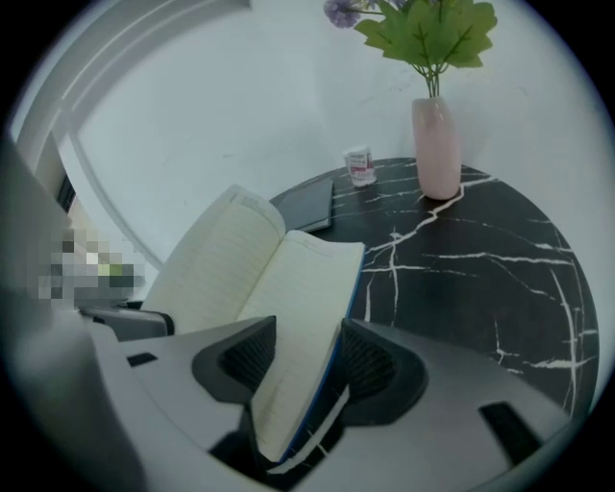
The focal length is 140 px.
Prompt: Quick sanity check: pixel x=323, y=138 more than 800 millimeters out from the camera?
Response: No.

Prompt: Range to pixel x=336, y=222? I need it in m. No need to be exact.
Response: 0.22

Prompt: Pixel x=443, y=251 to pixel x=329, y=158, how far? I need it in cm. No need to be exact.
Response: 62

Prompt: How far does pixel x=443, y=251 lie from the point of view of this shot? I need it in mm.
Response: 107

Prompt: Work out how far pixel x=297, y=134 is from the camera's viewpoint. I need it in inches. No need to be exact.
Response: 20

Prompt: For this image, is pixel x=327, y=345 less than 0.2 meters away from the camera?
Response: Yes.

